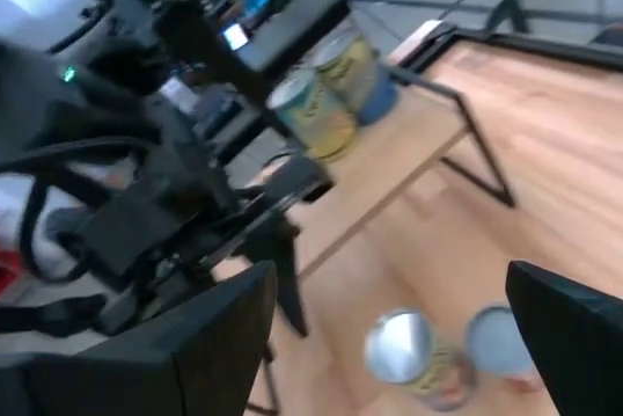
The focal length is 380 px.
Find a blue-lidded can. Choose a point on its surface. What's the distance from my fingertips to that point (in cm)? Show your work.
Where the fingertips would meet: at (397, 274), depth ≈ 10.9 cm
Blue-lidded can: at (353, 73), depth ≈ 43.1 cm
Forward = object depth - fingertip depth = 43.1 - 10.9 = 32.2 cm
Right of the fingertips ≈ -1.9 cm
Down from the fingertips ≈ -17.5 cm
Total distance = √(forward² + right² + down²) = √(32.2² + (-1.9)² + (-17.5)²) = 36.7 cm
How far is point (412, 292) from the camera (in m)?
0.47
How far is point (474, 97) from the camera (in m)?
0.64
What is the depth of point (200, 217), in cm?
24.2
